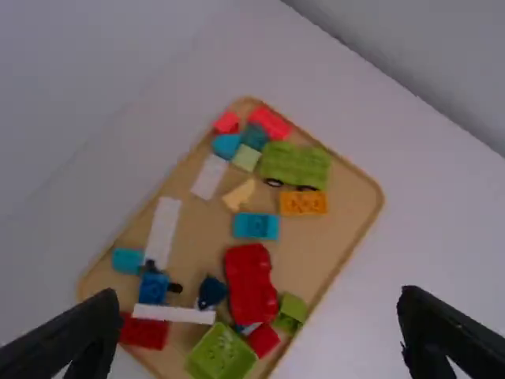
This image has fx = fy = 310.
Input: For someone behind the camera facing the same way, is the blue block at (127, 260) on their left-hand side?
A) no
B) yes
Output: B) yes
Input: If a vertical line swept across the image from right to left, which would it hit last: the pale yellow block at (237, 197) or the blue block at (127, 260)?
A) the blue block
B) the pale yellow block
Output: A) the blue block
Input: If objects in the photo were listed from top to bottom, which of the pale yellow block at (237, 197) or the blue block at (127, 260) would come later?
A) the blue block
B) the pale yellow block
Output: A) the blue block
